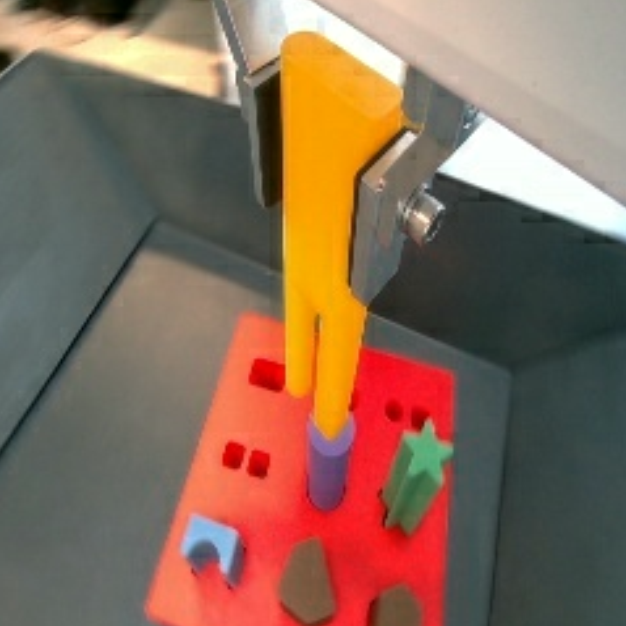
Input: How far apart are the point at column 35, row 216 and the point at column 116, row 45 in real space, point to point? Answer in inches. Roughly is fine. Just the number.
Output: 40
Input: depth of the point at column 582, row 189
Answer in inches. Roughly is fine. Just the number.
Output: 24
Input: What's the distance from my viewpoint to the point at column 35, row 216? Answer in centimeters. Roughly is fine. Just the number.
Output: 47
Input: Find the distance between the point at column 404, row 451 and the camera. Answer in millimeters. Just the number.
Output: 289
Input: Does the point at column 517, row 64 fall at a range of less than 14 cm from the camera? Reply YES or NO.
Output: YES
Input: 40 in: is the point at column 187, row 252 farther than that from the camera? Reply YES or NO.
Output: NO
